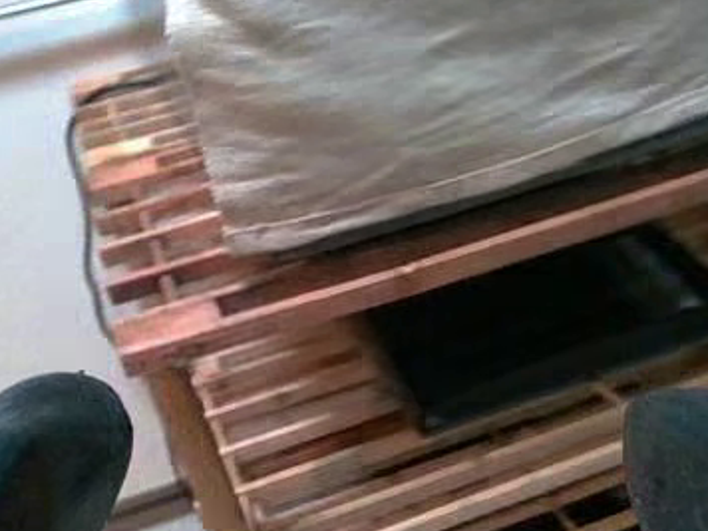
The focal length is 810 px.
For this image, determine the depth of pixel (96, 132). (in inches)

27.7

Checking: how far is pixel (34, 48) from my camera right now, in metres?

0.803

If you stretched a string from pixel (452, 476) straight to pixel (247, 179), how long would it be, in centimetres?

28.5

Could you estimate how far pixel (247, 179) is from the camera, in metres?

0.398

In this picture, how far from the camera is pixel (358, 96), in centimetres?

38.7

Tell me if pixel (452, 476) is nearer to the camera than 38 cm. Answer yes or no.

no

